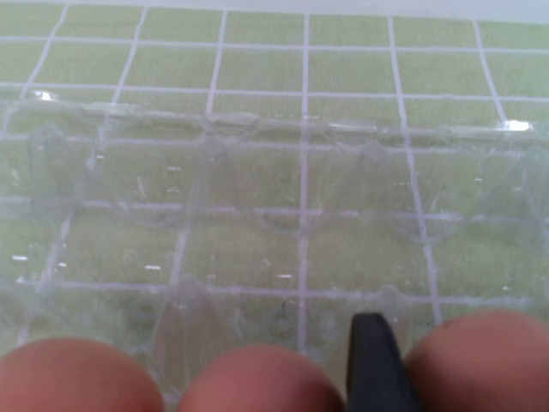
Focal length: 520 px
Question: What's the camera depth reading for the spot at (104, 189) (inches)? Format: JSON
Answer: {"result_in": 9.1}

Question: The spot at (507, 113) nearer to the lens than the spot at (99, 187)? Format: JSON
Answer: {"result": false}

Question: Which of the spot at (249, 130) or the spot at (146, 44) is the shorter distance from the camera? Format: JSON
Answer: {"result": "spot at (249, 130)"}

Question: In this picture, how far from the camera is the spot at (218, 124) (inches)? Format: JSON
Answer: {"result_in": 10.3}

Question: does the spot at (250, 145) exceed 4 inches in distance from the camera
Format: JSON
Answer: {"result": true}

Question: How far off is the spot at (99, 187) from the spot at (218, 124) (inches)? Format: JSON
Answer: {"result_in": 2.6}

